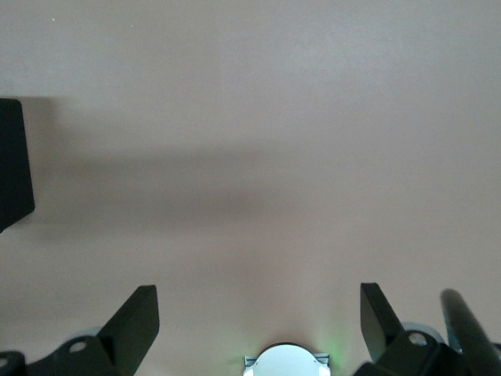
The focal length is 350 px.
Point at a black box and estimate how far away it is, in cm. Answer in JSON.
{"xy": [14, 188], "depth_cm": 61.8}
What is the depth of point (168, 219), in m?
0.687
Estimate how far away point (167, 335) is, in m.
0.741
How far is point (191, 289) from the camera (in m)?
0.717
